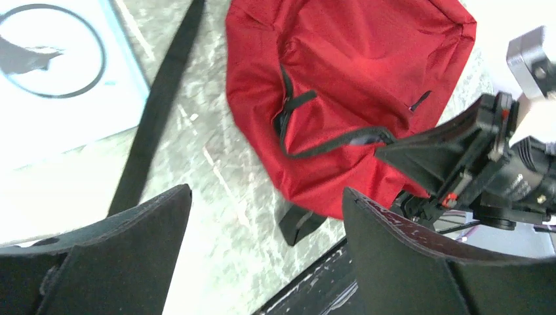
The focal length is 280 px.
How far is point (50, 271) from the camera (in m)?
0.057
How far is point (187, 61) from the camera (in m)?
0.335
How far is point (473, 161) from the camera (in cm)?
25.2
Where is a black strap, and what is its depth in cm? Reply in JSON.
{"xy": [166, 83], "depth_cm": 31.7}
